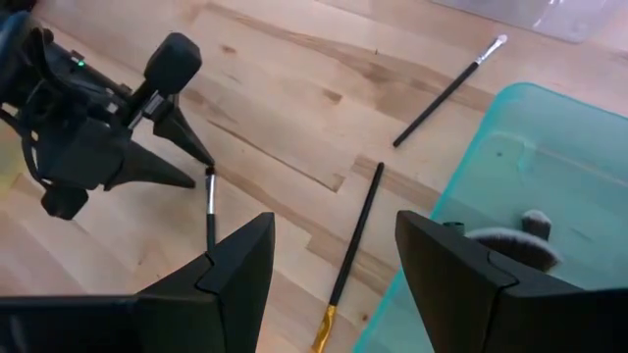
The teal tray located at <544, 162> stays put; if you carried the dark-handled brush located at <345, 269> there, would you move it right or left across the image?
right

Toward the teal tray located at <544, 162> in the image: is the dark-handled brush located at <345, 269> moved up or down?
up

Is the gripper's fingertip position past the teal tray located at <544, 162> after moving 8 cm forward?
no

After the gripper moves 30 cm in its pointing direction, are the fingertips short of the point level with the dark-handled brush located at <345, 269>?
no

